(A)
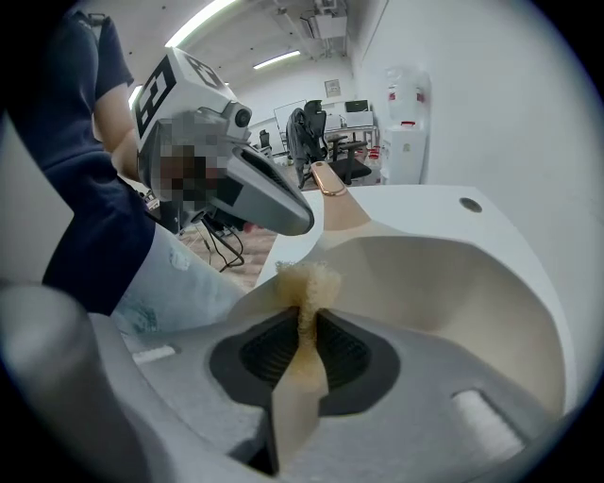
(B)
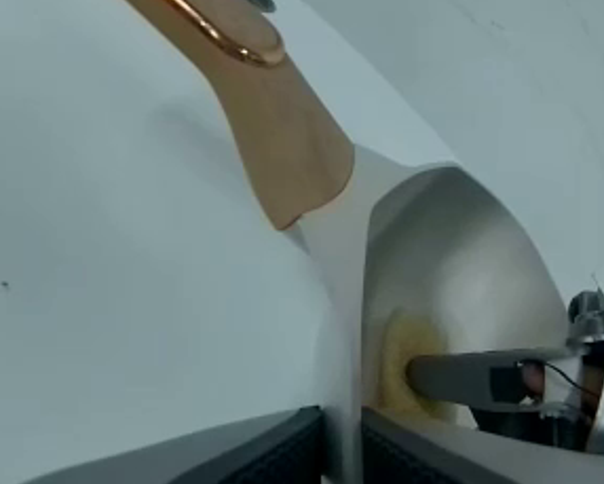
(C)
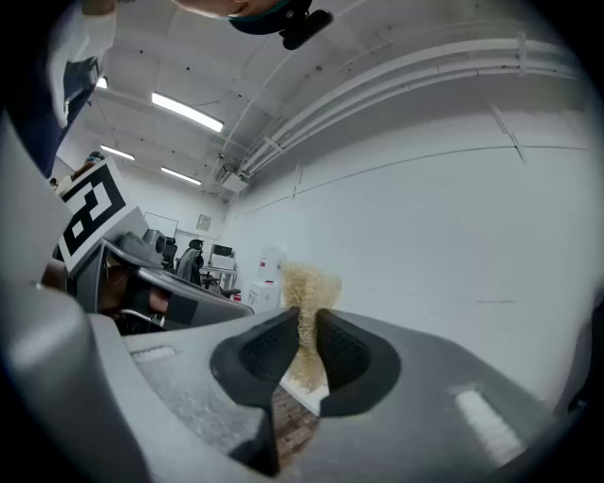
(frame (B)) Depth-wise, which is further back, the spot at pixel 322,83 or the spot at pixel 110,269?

The spot at pixel 322,83.

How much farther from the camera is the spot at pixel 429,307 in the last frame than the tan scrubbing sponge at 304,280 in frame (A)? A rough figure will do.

63 centimetres.

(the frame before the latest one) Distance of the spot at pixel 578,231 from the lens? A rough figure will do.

66 centimetres.

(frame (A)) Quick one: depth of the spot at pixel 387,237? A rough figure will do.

13 centimetres.

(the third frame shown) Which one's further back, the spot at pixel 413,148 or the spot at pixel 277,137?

The spot at pixel 277,137.

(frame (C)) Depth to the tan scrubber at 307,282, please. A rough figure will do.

11 centimetres.

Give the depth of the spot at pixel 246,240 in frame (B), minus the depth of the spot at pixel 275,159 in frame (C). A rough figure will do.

-291 centimetres.

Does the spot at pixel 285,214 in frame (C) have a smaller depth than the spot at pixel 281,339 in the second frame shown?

No.

